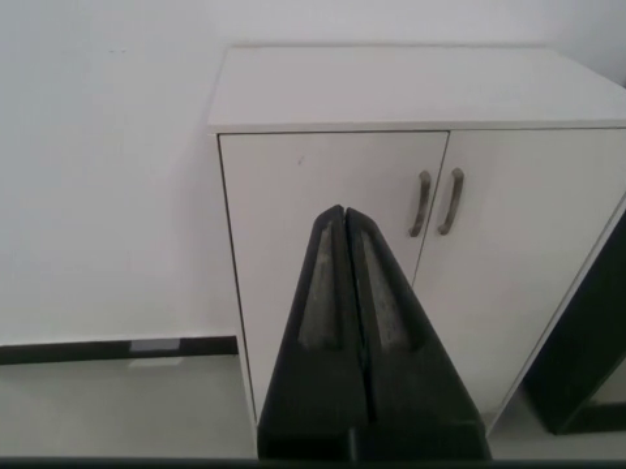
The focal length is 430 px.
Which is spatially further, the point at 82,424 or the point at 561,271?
the point at 82,424

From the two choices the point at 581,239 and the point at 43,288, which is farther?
the point at 43,288

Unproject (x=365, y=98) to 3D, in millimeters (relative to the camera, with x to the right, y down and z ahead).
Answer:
(56, -143, 447)

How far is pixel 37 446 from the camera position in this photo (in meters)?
0.816

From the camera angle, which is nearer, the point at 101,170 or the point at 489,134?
the point at 489,134

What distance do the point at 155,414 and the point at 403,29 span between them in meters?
0.846

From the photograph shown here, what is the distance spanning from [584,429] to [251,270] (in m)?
0.801

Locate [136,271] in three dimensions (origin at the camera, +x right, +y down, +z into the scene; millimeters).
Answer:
(-340, 72, 814)

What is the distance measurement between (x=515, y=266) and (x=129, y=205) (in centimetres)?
60.3

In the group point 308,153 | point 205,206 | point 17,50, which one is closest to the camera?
point 308,153

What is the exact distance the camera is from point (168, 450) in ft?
2.671

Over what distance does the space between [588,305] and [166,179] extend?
0.762 metres

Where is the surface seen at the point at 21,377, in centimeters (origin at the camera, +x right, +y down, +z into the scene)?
(-64.6, 31.7, 92.6)

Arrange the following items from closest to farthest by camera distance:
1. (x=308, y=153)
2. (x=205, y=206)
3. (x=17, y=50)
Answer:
1. (x=308, y=153)
2. (x=17, y=50)
3. (x=205, y=206)

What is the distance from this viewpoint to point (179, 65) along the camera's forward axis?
0.578m

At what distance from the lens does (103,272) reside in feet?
2.654

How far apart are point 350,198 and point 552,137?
0.698 ft

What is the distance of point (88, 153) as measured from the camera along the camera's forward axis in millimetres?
648

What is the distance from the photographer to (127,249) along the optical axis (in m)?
0.776

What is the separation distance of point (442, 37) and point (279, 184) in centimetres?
33.8

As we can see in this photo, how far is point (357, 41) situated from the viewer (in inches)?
22.80

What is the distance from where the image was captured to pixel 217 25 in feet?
1.804

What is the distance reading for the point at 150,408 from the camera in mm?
882
